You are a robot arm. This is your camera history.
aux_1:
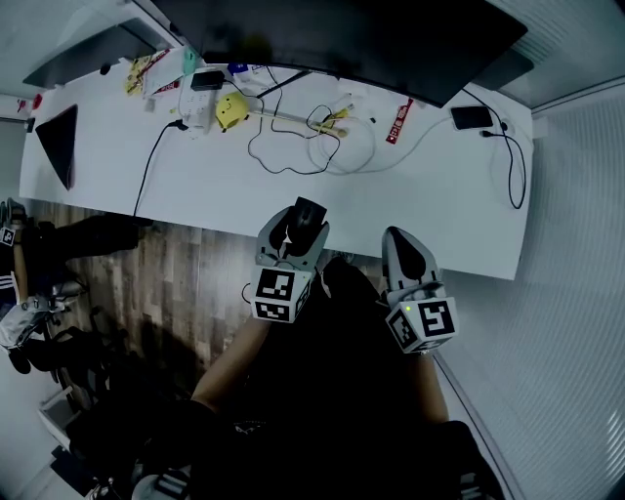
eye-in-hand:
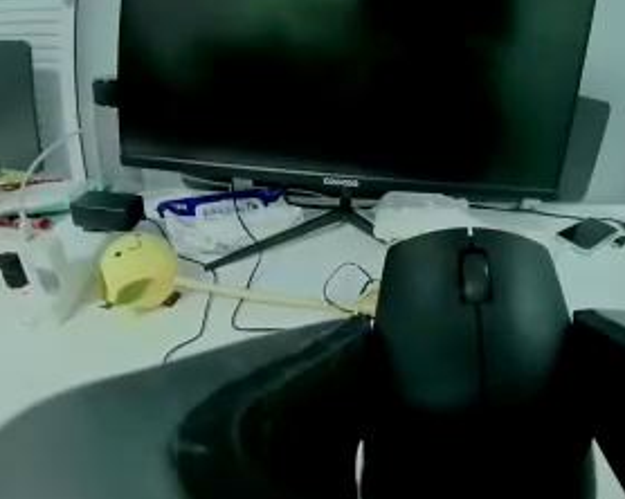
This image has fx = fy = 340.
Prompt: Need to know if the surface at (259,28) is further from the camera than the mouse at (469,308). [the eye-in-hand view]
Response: yes

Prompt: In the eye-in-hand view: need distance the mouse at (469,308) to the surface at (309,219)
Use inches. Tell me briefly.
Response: Just about 17.9 in.

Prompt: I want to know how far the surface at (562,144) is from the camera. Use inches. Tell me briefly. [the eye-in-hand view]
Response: About 14.2 in.

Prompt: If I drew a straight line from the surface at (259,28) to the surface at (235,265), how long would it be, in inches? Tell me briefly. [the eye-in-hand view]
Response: About 11.7 in apart.

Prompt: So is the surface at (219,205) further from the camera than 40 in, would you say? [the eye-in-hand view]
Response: no

